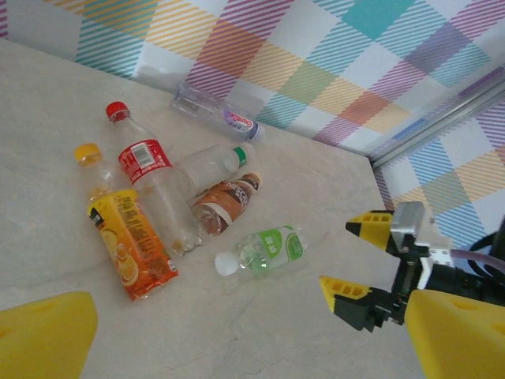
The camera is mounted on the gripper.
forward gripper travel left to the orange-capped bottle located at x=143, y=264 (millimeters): 208
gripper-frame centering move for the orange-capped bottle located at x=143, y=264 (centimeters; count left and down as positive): (+12, +15)
